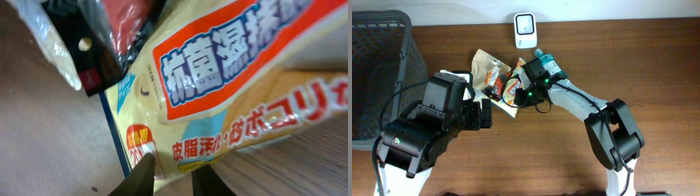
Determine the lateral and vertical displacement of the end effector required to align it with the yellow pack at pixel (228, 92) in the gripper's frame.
right 1.1 inches / up 1.5 inches
